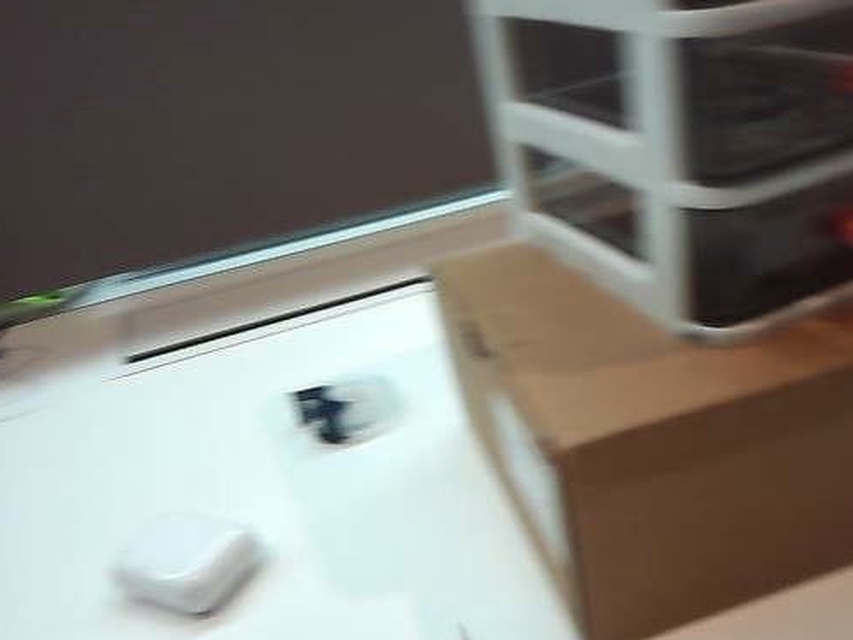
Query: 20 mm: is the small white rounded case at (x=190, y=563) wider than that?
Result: yes
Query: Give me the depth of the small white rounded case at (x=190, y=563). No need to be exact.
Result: Along the camera's viewing axis, the small white rounded case at (x=190, y=563) is 12 in out.
